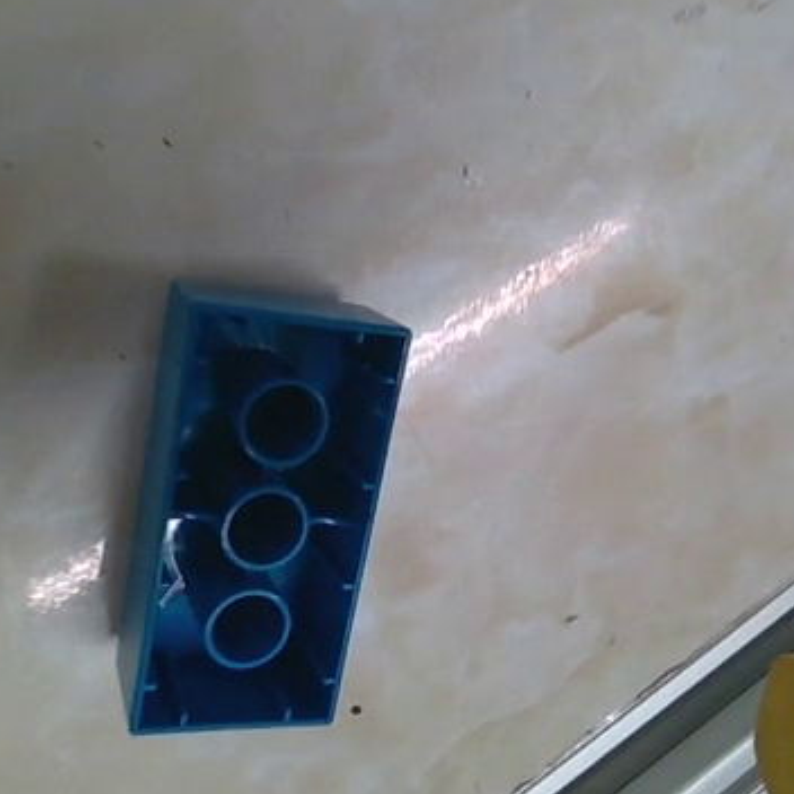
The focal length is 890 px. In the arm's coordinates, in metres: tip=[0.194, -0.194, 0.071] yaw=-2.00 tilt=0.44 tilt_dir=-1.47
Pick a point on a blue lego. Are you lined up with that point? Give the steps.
Blue lego: pixel (278, 389)
Where the gripper would land: (255, 549)
Gap right in the picture: about 0.005 m
Gap up in the picture: about 0.023 m
Picture right, in the arm's axes = (cos(yaw), sin(yaw)) = (cos(-2.00), sin(-2.00)) = (-0.416, -0.909)
Picture up, in the arm's axes = (-sin(yaw), cos(yaw)) = (0.909, -0.416)
Move = gap right * picture right + gap up * picture up = 0.005 * (-0.416, -0.909) + 0.023 * (0.909, -0.416) = (0.019, -0.014) m
New position = tip + move = (0.194, -0.194) + (0.019, -0.014) = (0.213, -0.208) m
Distance to move = sqrt(0.019^2 + (-0.014)^2) = 0.024 m
Lined up (within 0.02 m)? 0.024 >= 0.02, so no
